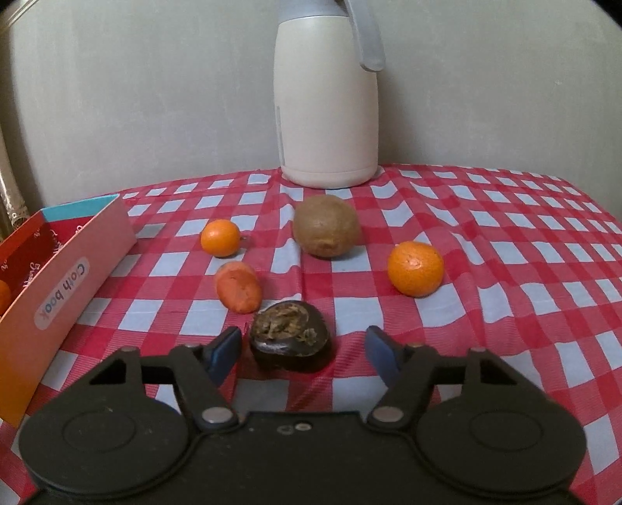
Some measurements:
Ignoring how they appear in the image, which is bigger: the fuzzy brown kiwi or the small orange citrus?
fuzzy brown kiwi
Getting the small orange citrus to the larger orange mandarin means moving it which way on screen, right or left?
right
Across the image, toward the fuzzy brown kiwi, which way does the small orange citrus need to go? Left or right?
right
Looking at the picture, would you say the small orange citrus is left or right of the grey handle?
left
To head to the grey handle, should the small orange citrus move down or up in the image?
up
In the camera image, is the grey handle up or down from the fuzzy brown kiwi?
up
